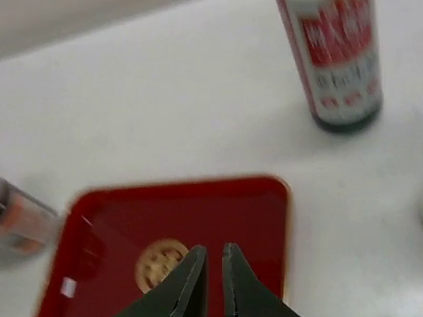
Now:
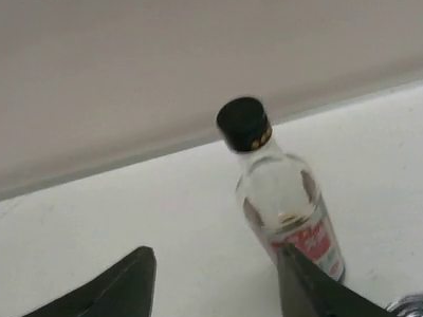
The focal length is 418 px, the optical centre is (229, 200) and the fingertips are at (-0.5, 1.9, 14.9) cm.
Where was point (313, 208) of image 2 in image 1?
out of view
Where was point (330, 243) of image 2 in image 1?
[371, 43]
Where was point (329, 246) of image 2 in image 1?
[369, 47]
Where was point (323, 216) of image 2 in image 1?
out of view
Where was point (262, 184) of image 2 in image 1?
out of view
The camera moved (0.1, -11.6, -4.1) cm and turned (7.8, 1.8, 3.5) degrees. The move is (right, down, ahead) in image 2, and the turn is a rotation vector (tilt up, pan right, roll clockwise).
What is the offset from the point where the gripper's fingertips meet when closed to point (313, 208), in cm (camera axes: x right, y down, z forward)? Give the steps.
Same point in image 1: out of view, so can't triangulate
Depth by eye ~ 31.3 cm
Right of the camera = (x - centre x) * depth / focal length = (313 - 229) * 31.3 / 418 = 6.3 cm
Down from the camera = (y - centre y) * depth / focal length = (208 - 200) * 31.3 / 418 = 0.6 cm
Offset = (right, down, depth) - fingertips = (6.3, 0.6, 31.3) - (-0.5, 1.9, 14.9) = (6.8, -1.3, 16.4) cm
Between the fingers? no
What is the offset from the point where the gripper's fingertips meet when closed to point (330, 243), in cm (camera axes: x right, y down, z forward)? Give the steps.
Same point in image 1: (371, 43)
Lens distortion: small
Corrected for the turn = (371, 43) rotated by (-7.8, -1.8, -3.5) degrees = (343, 99)
Parallax in y = 99 - 243 = -144 px
Pixels from centre = 99 - 200 = -101 px
Depth = (focal length * move down - pixels from centre * move ahead) / parallax = (418 * (-11.6) - (-101) * (-4.1)) / (-144) = (-4848.8 - 414.1) / (-144) = -5262.9 / (-144) = 36.5 cm
Right of the camera = (x - centre x) * depth / focal length = (330 - 229) * 36.5 / 418 = 8.8 cm
Down from the camera = (y - centre y) * depth / focal length = (243 - 200) * 36.5 / 418 = 3.8 cm
Offset = (right, down, depth) - fingertips = (8.8, 3.8, 36.5) - (-0.5, 1.9, 14.9) = (9.3, 1.9, 21.6) cm
Between the fingers? no
